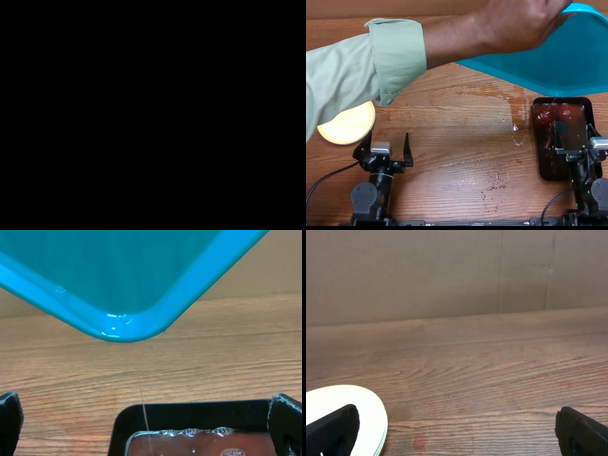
**Question:** how much further forward from fingertips to the black tray at 122,416
I need it in mm. Number only.
**Answer:** 130

**Question:** Should the gripper go up or down in the onboard camera view so it's aimed squarely at the black tray at 122,416?
**Answer:** down

**Question:** Estimate the left/right move needed to align the gripper with the black tray at 122,416. I need it in mm. Number only. Use signs: + is right.
**Answer:** -23

